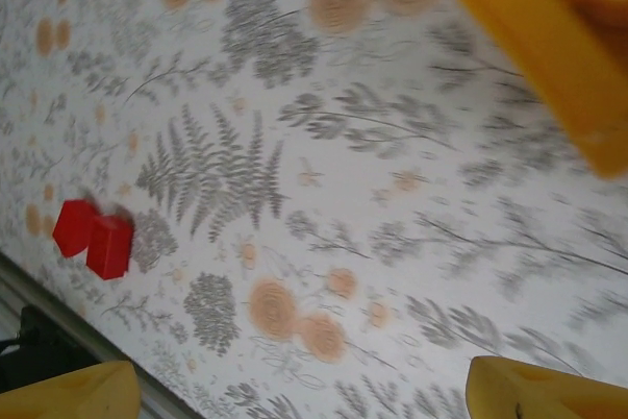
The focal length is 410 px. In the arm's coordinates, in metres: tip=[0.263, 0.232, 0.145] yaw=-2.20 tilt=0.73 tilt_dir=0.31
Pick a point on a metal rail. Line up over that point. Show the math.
Metal rail: pixel (159, 411)
Spot straight below the gripper: (457, 284)
Error right in the picture ≈ -0.252 m
Error up in the picture ≈ -0.135 m
Picture right, in the arm's axes = (cos(yaw), sin(yaw)) = (cos(-2.20), sin(-2.20)) = (-0.589, -0.808)
Picture up, in the arm's axes = (-sin(yaw), cos(yaw)) = (0.808, -0.589)
Move = error right * picture right + error up * picture up = -0.252 * (-0.589, -0.808) + (-0.135) * (0.808, -0.589) = (0.039, 0.283) m
New position = tip + move = (0.263, 0.232) + (0.039, 0.283) = (0.302, 0.515) m
Distance to move = sqrt(0.039^2 + 0.283^2) = 0.286 m
Lined up before moving (within 0.02 m)? 0.286 >= 0.02, so no
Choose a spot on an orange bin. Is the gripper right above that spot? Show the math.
Orange bin: pixel (550, 51)
Spot straight below the gripper: (457, 284)
Error right in the picture ≈ 0.043 m
Error up in the picture ≈ 0.092 m
Picture right, in the arm's axes = (cos(yaw), sin(yaw)) = (cos(-2.20), sin(-2.20)) = (-0.589, -0.808)
Picture up, in the arm's axes = (-sin(yaw), cos(yaw)) = (0.808, -0.589)
Move = error right * picture right + error up * picture up = 0.043 * (-0.589, -0.808) + 0.092 * (0.808, -0.589) = (0.049, -0.089) m
New position = tip + move = (0.263, 0.232) + (0.049, -0.089) = (0.312, 0.143) m
Distance to move = sqrt(0.049^2 + (-0.089)^2) = 0.102 m
Lined up (within 0.02 m)? 0.102 >= 0.02, so no
